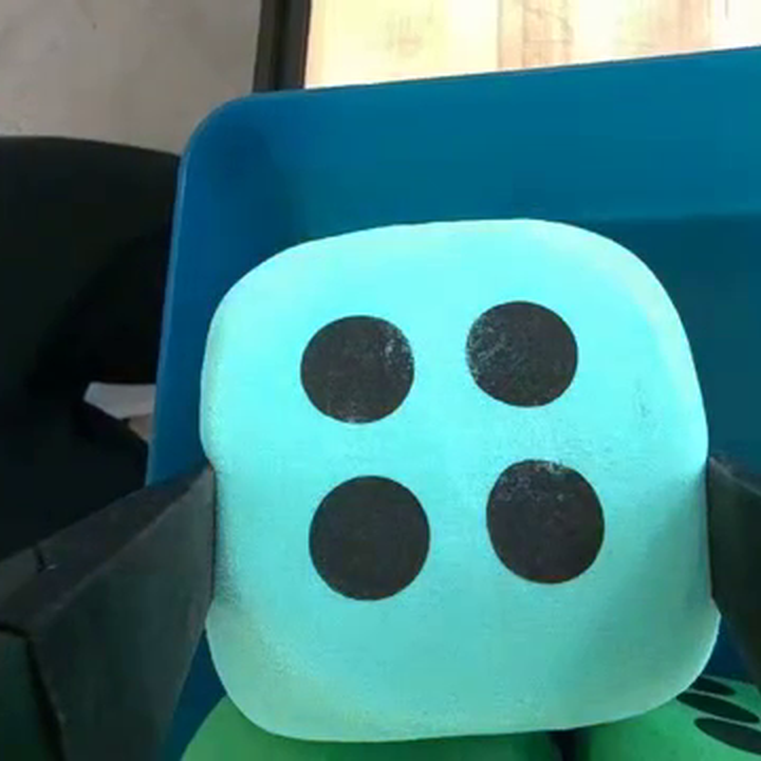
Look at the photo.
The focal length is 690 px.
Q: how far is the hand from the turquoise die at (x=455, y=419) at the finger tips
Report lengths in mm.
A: 15
